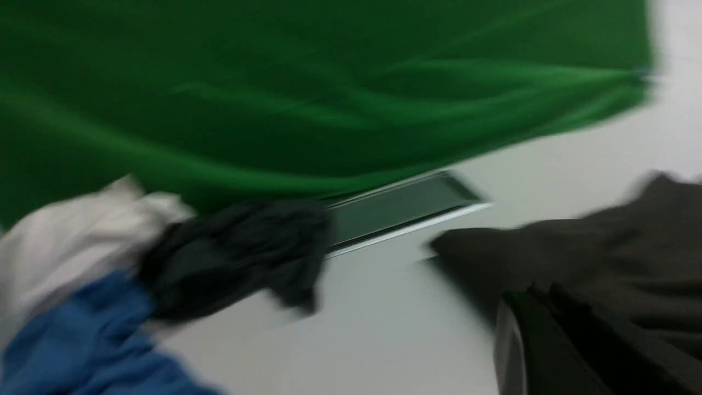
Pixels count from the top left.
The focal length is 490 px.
[request] What's the straight distance from the shirt at x=592, y=253 over to the spot at pixel x=447, y=255?
[reply] approximately 15.5 centimetres
[request] How far is it from the spot at pixel x=621, y=201 over to the spot at pixel x=138, y=127?
[reply] approximately 62.4 centimetres
[request] The shirt at x=592, y=253 or the spot at pixel x=639, y=71, farther from camera?
[reply] the spot at pixel x=639, y=71
[request] The spot at pixel x=193, y=373 and the spot at pixel x=659, y=191: which of them is farther from the lens?
[reply] the spot at pixel x=659, y=191
[request] From the spot at pixel x=659, y=191, how far is the spot at pixel x=639, y=71?
[reply] approximately 24.6 centimetres
